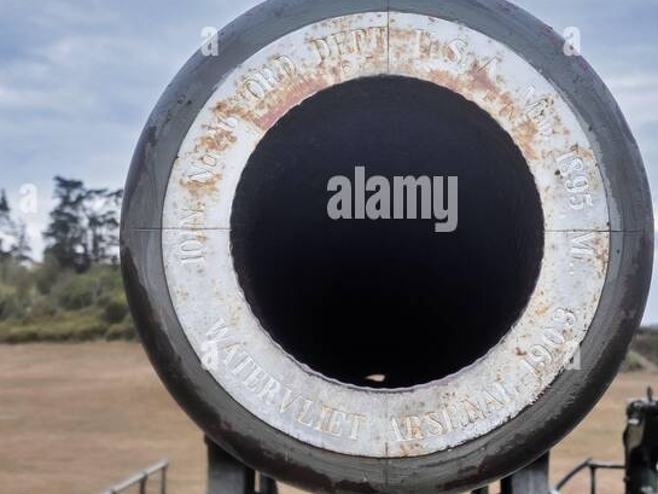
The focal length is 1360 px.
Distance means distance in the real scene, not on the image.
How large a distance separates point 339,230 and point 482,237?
34cm

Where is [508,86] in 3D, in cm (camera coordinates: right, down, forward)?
(31, -28, 233)

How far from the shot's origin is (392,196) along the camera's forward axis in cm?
257

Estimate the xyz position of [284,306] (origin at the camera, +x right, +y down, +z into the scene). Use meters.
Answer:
(-0.09, 0.12, 2.88)

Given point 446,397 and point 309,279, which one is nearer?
point 446,397

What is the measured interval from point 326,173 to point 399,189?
0.23 metres

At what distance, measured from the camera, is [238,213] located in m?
2.41

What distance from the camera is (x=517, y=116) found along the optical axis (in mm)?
2333

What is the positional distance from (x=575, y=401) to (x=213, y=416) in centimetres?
63

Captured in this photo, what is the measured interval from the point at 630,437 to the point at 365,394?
13.8ft

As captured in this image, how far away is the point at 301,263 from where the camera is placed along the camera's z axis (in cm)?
295

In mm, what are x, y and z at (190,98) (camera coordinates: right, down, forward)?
(-238, -256, 2361)

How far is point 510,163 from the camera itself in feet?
8.25

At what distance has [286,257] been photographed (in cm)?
287

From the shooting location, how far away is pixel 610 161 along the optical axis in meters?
2.36

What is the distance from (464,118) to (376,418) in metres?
0.56

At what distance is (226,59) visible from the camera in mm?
2370

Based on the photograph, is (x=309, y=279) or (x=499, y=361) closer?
(x=499, y=361)

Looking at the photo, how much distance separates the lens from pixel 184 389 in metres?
2.36

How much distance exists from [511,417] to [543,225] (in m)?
0.34
